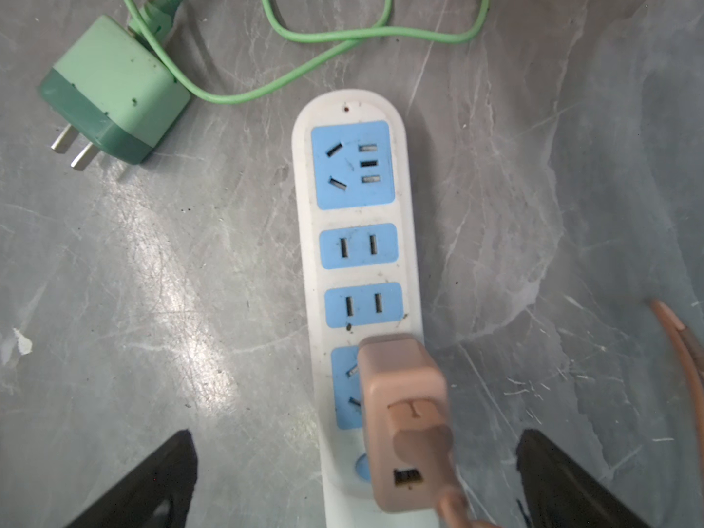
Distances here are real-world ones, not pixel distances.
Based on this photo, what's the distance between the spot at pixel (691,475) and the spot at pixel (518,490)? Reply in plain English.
It comes to 9.7 centimetres.
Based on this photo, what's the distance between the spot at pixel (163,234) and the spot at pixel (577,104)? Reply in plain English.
It comes to 22.8 centimetres.
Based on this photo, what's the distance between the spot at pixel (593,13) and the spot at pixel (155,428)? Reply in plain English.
It comes to 30.9 centimetres.
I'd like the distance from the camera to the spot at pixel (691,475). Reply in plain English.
Depth: 17.8 centimetres.
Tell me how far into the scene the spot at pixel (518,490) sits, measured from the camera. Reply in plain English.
Roughly 17.6 centimetres.
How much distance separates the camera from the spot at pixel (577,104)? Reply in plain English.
I'd say 17.3 centimetres.
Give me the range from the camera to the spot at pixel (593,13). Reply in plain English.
About 17.2 centimetres from the camera.
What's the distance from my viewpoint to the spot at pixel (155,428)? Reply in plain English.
Estimated at 17.3 centimetres.
